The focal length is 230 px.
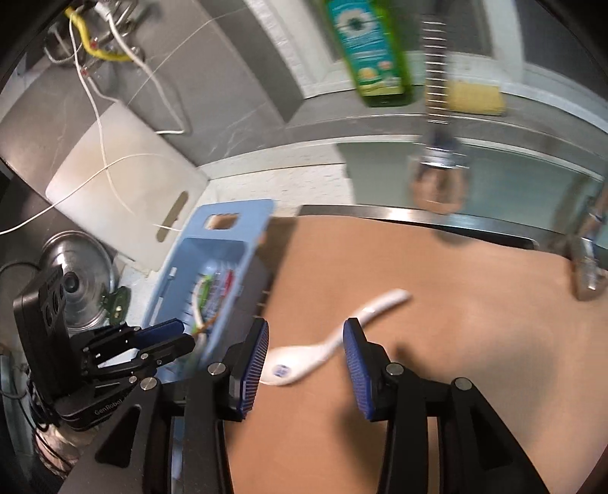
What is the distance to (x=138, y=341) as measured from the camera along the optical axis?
6.68 inches

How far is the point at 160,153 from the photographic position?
1.434 ft

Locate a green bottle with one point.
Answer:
(371, 53)

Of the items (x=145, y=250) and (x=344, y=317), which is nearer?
(x=344, y=317)

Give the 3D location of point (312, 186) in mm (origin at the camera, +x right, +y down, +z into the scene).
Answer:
(12, -130, 380)

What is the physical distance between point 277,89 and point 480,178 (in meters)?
0.338

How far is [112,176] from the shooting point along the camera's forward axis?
35.3cm

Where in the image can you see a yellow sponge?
(474, 97)

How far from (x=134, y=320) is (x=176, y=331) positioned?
0.391 meters

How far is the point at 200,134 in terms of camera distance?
0.421 meters

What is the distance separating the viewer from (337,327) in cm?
22.4

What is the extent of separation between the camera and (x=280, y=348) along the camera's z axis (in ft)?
0.765

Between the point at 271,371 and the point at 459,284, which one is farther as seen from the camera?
the point at 271,371

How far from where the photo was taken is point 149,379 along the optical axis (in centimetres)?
6.5

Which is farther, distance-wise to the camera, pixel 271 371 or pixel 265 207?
pixel 265 207

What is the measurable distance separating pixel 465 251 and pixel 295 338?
198 millimetres

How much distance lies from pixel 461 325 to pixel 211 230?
321mm

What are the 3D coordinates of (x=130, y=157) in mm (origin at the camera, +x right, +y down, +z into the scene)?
(-393, -239, 378)

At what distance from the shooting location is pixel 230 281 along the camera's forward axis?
347 millimetres

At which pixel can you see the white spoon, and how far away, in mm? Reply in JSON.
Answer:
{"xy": [323, 348], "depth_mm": 213}
